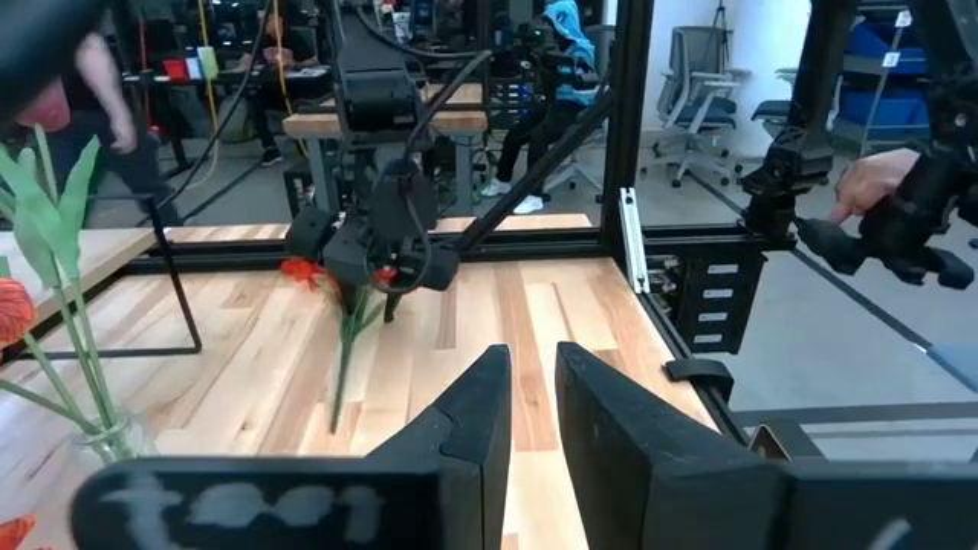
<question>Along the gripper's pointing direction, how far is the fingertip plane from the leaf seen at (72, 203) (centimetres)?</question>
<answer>25 cm</answer>
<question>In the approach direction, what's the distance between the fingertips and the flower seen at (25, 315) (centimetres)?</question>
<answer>1 cm</answer>
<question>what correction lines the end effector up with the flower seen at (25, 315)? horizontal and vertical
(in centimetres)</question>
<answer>12 cm to the left, then 1 cm up</answer>
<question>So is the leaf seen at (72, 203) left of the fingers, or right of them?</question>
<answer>Left</answer>
